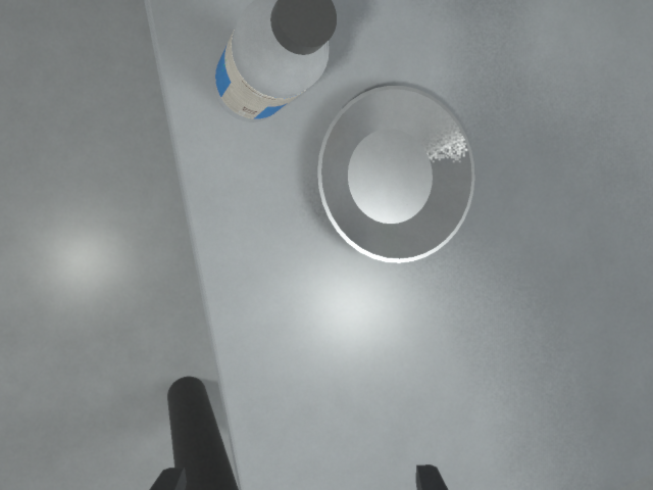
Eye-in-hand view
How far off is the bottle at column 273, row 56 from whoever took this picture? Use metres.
about 0.264 metres
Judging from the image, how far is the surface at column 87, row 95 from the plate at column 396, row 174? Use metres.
about 0.955 metres
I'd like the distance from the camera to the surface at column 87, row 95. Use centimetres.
about 113.2 centimetres
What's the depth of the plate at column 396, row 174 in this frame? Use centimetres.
about 42.3 centimetres
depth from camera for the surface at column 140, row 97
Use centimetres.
about 116.6 centimetres
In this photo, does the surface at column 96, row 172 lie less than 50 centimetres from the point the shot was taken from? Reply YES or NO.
NO
